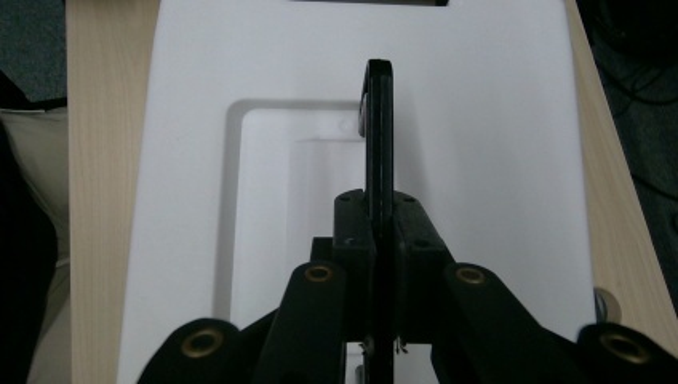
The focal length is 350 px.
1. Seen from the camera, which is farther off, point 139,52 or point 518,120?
point 139,52
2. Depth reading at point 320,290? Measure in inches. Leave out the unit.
2.5
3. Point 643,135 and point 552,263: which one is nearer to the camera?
point 552,263
